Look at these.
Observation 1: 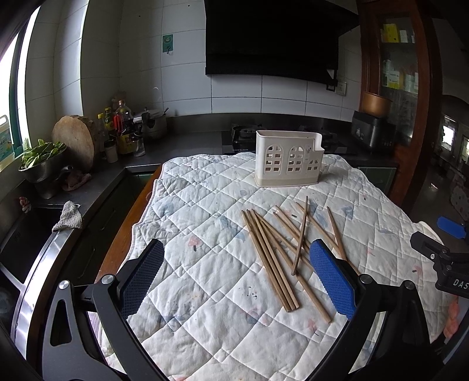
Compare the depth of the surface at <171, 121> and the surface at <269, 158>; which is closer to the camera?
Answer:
The surface at <269, 158>, by the look of it.
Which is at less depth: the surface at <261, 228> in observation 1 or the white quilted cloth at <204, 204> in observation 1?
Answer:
Going with the surface at <261, 228> in observation 1.
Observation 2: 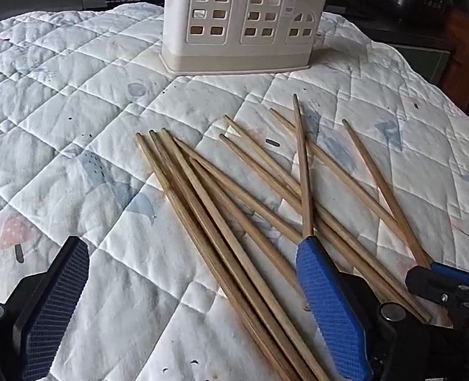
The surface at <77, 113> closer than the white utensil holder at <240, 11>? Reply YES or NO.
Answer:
YES.
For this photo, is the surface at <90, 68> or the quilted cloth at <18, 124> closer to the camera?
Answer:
That's the quilted cloth at <18, 124>.
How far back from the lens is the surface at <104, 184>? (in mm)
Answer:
Depth: 241mm.
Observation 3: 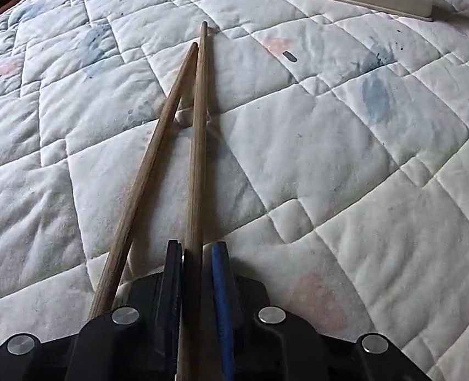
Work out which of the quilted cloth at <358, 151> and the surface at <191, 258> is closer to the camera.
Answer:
Closer: the surface at <191, 258>
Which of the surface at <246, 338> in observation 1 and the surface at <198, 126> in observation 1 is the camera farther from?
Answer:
The surface at <198, 126> in observation 1 is further away.
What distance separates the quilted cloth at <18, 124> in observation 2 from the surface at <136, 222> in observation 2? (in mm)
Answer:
The distance is about 161mm.
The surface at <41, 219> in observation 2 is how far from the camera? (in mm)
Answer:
The camera is 209mm from the surface at <41, 219> in observation 2.
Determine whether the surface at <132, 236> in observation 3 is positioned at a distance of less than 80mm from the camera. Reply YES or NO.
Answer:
NO.
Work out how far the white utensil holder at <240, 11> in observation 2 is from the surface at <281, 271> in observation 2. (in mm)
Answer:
roughly 271mm
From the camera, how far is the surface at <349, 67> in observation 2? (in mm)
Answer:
472mm, roughly.
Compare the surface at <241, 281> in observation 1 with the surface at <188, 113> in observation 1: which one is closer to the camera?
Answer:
the surface at <241, 281> in observation 1
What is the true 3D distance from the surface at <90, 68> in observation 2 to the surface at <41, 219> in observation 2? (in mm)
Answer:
~213mm
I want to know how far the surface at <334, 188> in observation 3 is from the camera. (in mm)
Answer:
That's 153mm.
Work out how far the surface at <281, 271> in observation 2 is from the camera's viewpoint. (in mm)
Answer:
Estimated at 217mm.
